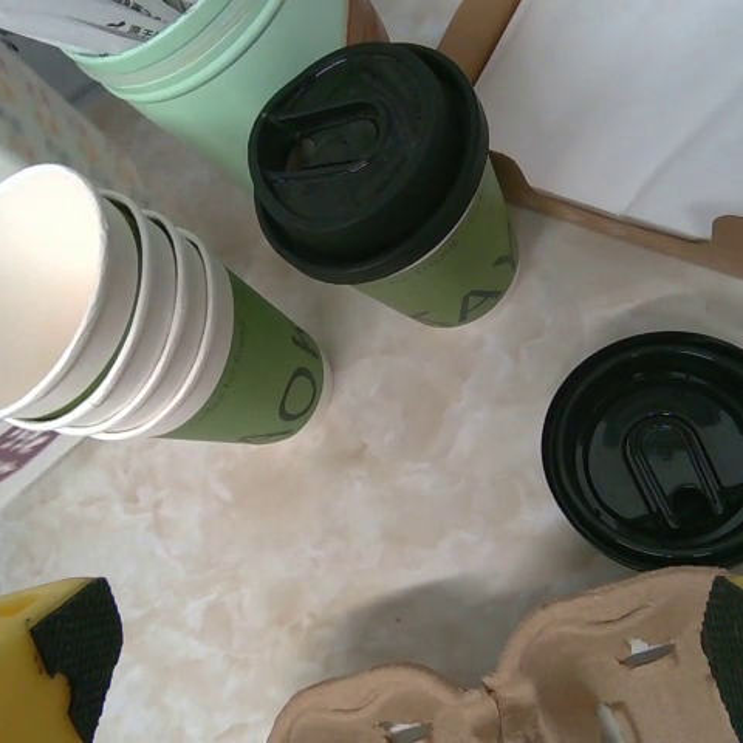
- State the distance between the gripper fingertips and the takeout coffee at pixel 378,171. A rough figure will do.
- 14 cm
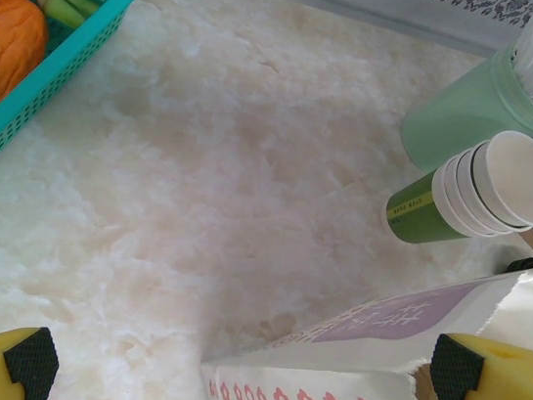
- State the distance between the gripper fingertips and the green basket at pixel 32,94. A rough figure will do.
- 25 cm
